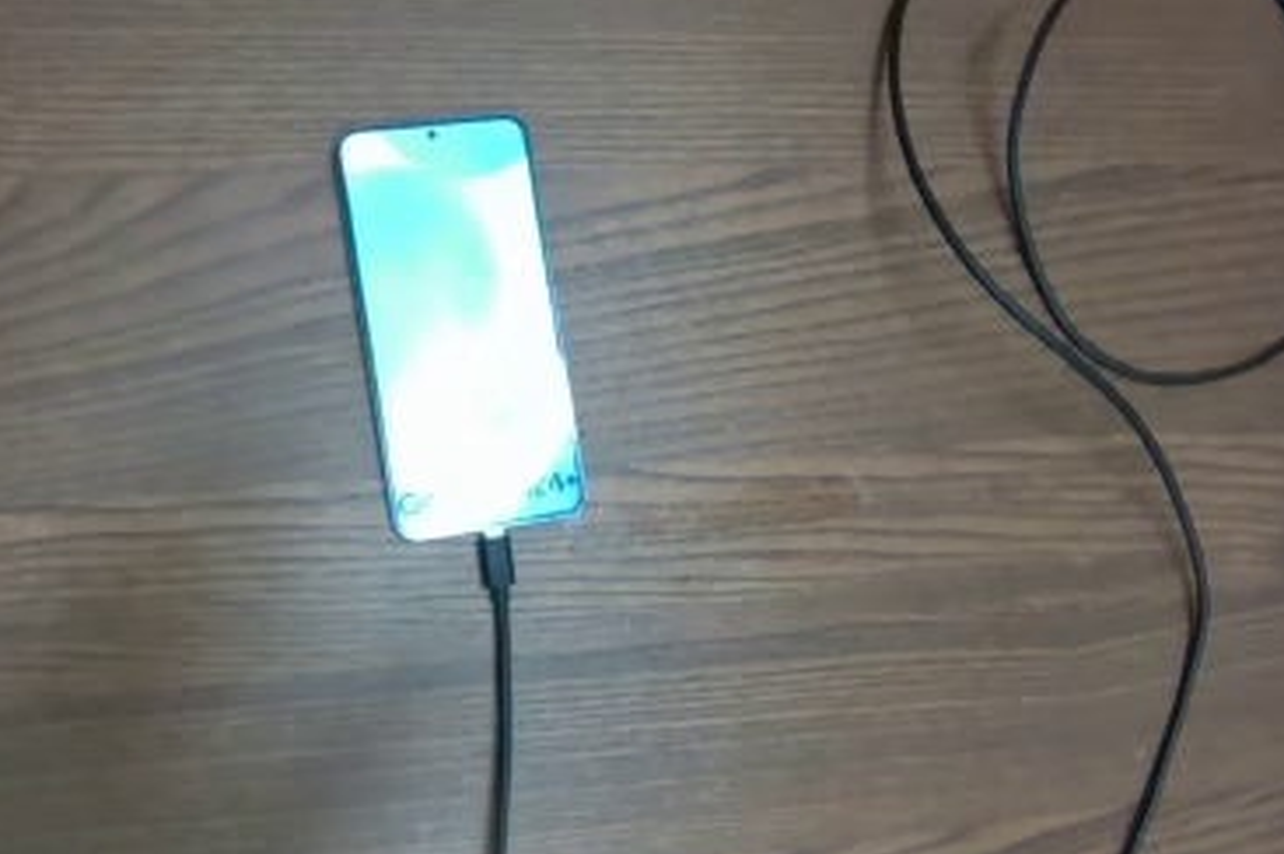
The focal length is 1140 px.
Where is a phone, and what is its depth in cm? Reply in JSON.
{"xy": [435, 180], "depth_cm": 43.7}
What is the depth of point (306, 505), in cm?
43.6
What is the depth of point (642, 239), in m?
0.461
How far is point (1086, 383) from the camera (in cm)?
49.9
